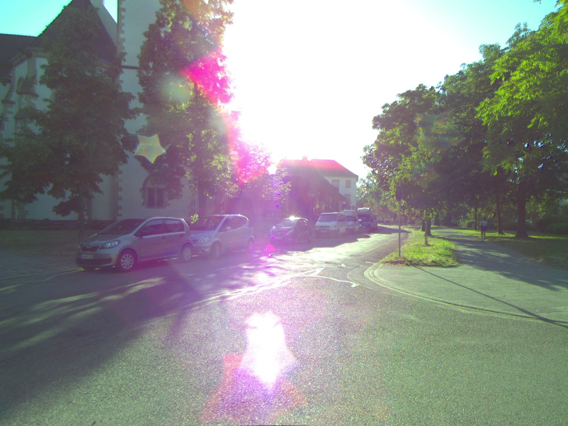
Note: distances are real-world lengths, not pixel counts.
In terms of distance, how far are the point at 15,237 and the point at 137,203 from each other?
38.6 ft

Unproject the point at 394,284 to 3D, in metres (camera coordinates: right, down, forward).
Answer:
(2.75, 1.70, 8.75)

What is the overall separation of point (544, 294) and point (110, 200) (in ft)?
88.9

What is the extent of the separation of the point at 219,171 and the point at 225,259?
8331 millimetres

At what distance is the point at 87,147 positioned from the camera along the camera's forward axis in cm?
1239

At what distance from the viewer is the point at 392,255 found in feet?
43.9

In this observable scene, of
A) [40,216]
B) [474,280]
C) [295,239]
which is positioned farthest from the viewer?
[40,216]

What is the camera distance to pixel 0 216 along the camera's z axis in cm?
2555

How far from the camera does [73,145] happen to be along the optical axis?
11627 mm

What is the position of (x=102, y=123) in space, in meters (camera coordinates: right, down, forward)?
(-7.29, -3.44, 13.87)

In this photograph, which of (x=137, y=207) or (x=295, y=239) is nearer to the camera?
(x=295, y=239)

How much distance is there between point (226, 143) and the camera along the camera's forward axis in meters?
18.9

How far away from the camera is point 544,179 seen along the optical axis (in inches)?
948

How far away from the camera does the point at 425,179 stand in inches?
791

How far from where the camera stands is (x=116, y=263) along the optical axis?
8.97m

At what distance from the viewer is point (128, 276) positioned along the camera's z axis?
8328mm

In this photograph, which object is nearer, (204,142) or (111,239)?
(111,239)

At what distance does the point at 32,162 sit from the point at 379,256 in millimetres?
12968

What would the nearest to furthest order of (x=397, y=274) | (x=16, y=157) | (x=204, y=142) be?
(x=397, y=274), (x=16, y=157), (x=204, y=142)

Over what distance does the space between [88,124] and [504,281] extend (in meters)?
14.2

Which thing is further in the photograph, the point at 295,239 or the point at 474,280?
the point at 295,239

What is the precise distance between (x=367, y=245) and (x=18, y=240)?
1678 cm

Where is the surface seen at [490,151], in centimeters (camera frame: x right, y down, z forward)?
(843, -243, 1451)
